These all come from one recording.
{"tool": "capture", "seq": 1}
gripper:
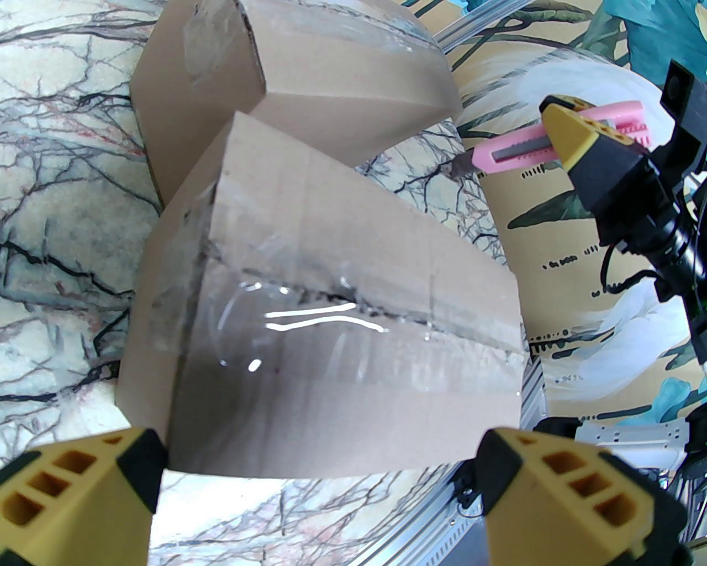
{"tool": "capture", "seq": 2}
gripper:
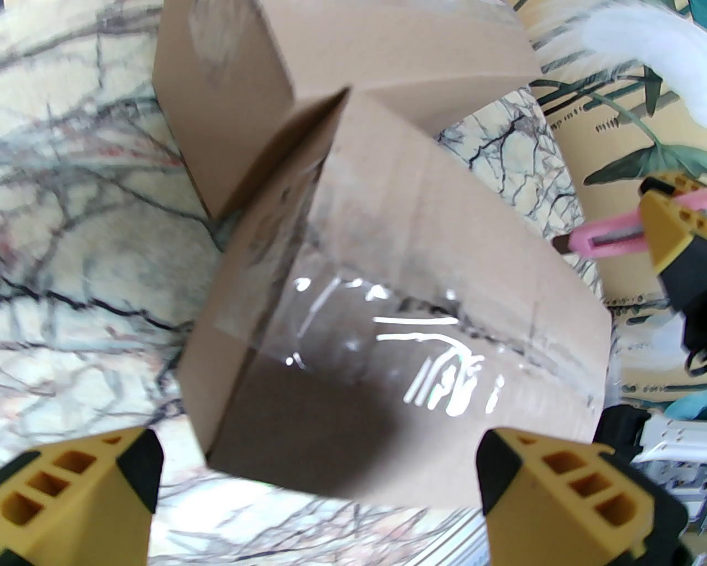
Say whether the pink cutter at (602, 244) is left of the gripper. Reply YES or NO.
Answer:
NO
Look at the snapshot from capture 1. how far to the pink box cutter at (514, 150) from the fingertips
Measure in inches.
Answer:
8.8
